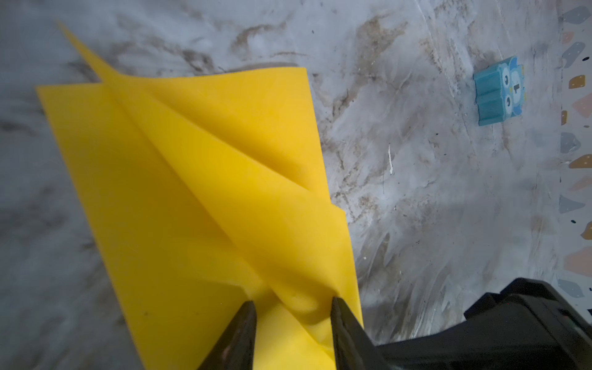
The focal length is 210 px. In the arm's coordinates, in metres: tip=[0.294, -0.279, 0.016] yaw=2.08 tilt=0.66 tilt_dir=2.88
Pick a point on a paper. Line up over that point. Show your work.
Paper: at (293, 307)
Where the gripper would land: (281, 305)
Offset right in the image ≈ 0.007 m
Offset up in the image ≈ -0.003 m
Image right, in the arm's axes = (cos(yaw), sin(yaw)) = (cos(2.08), sin(2.08)) = (-0.487, 0.873)
Image up, in the arm's axes = (-sin(yaw), cos(yaw)) = (-0.873, -0.487)
Move = offset right × image right + offset up × image up = 0.007 × (-0.487, 0.873) + (-0.003) × (-0.873, -0.487) = (-0.001, 0.008) m
Target = tip + move = (0.294, -0.279) + (-0.001, 0.008) = (0.293, -0.271) m
Distance to move = √((-0.001)² + 0.008²) = 0.008 m
Already lined up (within 0.02 m)? 0.008 < 0.02, so yes
